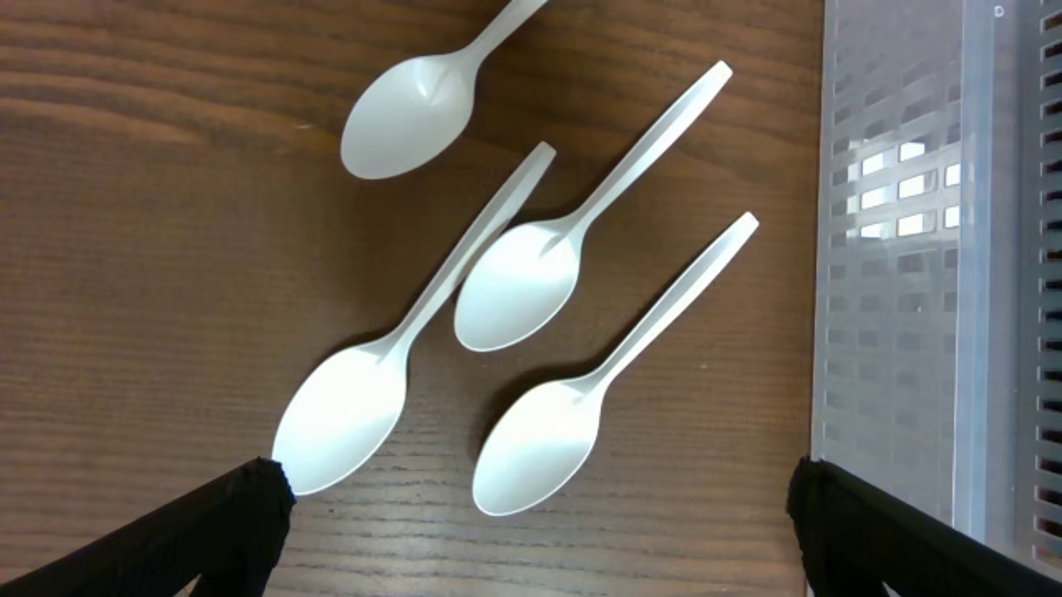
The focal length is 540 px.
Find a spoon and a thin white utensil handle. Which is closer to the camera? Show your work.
Spoon: pixel (521, 281), depth ≈ 21.2 cm
Thin white utensil handle: pixel (717, 256), depth ≈ 23.5 cm
Depths: 21.2 < 23.5
Closer to the camera: spoon
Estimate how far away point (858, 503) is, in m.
0.077
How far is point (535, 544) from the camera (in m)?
0.222
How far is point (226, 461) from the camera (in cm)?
20.6
